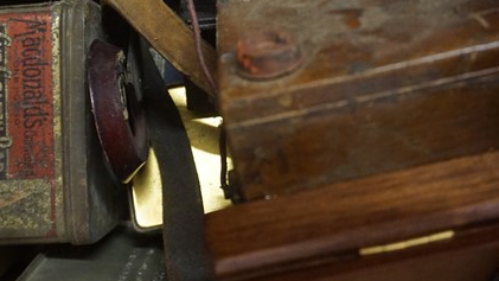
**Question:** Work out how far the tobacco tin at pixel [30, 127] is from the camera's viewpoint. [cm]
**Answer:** ~51.8 cm

